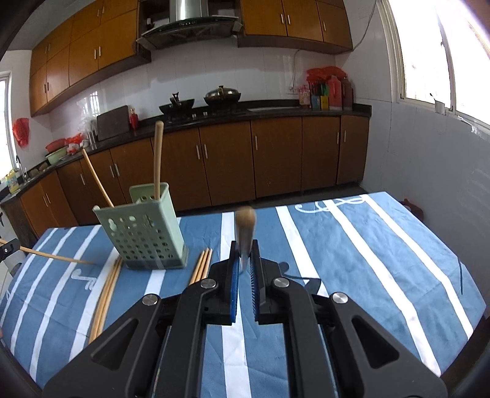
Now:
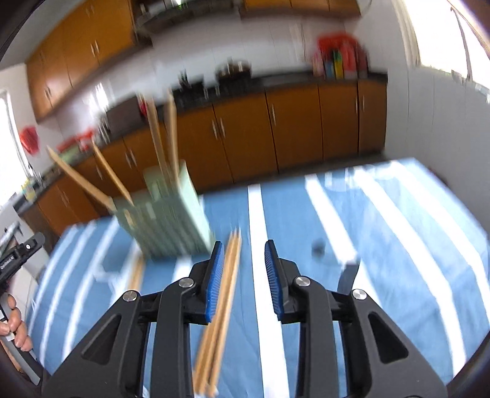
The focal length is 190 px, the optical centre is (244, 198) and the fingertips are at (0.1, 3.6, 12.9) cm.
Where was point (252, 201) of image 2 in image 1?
[225, 225]
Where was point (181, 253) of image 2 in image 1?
[156, 265]
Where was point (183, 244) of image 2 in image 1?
[159, 256]
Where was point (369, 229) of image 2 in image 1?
[334, 250]
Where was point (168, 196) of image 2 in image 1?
[148, 207]
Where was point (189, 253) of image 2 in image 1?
[163, 265]
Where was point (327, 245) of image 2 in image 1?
[292, 263]
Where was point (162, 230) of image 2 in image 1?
[141, 239]
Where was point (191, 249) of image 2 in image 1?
[165, 261]
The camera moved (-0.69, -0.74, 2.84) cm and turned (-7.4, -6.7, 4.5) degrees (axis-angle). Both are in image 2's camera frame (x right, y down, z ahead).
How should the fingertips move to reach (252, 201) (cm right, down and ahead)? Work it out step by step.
In image 1: (225, 225)
Lens distortion: small
With the camera's turn undone = (225, 225) rotated by (7.4, 6.7, -4.5) degrees = (249, 201)
Disparity in x = 249 - 252 = -3 px, too small to triangulate
Estimated depth ≈ 39.0 cm
Right of the camera = (x - centre x) · depth / focal length = (252 - 244) · 39.0 / 190 = 1.6 cm
Down from the camera = (y - centre y) · depth / focal length = (201 - 198) · 39.0 / 190 = 0.6 cm
From the fingertips = (right, down, depth) - fingertips = (1.6, 0.6, 39.0) - (0.1, 3.6, 12.9) = (1.5, -3.0, 26.1) cm
Between the fingers? no
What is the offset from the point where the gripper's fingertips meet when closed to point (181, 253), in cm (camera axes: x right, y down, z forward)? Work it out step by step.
In image 1: (156, 265)
Lens distortion: too large to triangulate
Estimated depth ≈ 29.5 cm
Right of the camera ≈ -10.6 cm
Down from the camera ≈ 9.2 cm
From the fingertips = (right, down, depth) - fingertips = (-10.6, 9.2, 29.5) - (0.1, 3.6, 12.9) = (-10.7, 5.6, 16.6) cm
Between the fingers? no
